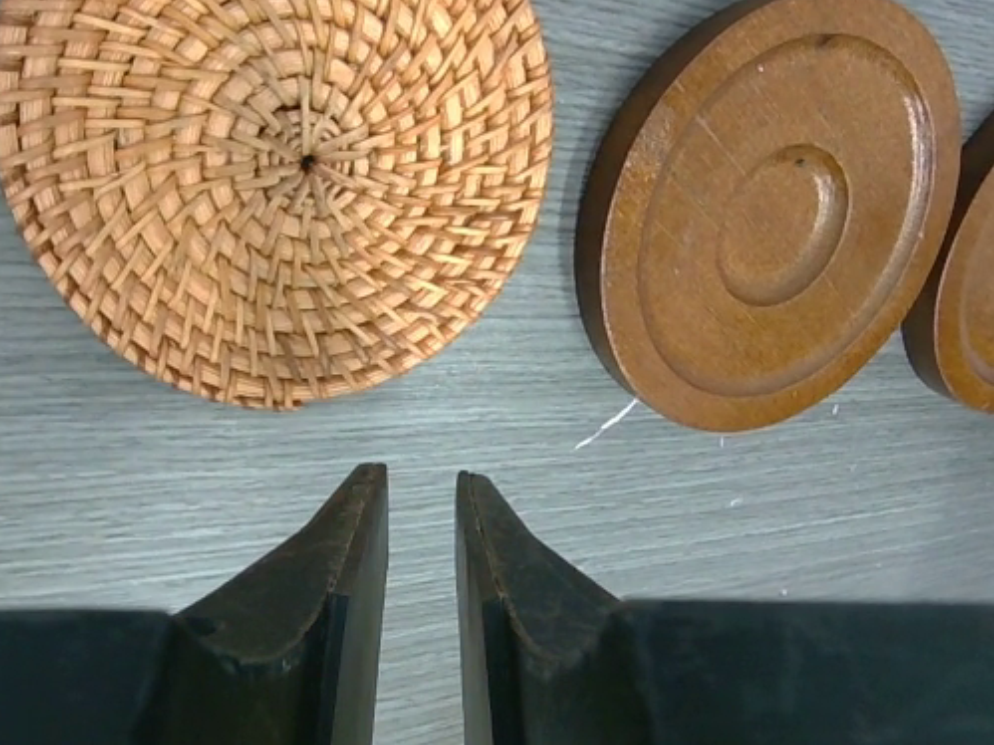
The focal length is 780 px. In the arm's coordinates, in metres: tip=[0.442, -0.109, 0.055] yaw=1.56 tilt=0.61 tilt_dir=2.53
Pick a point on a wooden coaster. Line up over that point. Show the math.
Wooden coaster: pixel (771, 182)
Spot straight below the gripper: (360, 410)
Error right in the image ~ 0.103 m
Error up in the image ~ 0.049 m
Image right, in the arm's axes = (cos(yaw), sin(yaw)) = (cos(1.56), sin(1.56)) = (0.011, 1.000)
Image up, in the arm's axes = (-sin(yaw), cos(yaw)) = (-1.000, 0.011)
Move = error right * image right + error up * image up = 0.103 * (0.011, 1.000) + 0.049 * (-1.000, 0.011) = (-0.048, 0.104) m
Target = tip + move = (0.442, -0.109) + (-0.048, 0.104) = (0.394, -0.005) m
Distance to move = sqrt((-0.048)**2 + 0.104**2) = 0.115 m
Lined up already (within 0.02 m)? 0.115 >= 0.02, so no
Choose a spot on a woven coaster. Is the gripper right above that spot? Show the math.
Woven coaster: pixel (271, 122)
Spot straight below the gripper: (360, 410)
Error right in the image ~ -0.019 m
Error up in the image ~ 0.064 m
Image right, in the arm's axes = (cos(yaw), sin(yaw)) = (cos(1.56), sin(1.56)) = (0.011, 1.000)
Image up, in the arm's axes = (-sin(yaw), cos(yaw)) = (-1.000, 0.011)
Move = error right * image right + error up * image up = -0.019 * (0.011, 1.000) + 0.064 * (-1.000, 0.011) = (-0.064, -0.018) m
Target = tip + move = (0.442, -0.109) + (-0.064, -0.018) = (0.378, -0.127) m
Distance to move = sqrt((-0.064)**2 + (-0.018)**2) = 0.066 m
Lined up (within 0.02 m)? 0.066 >= 0.02, so no
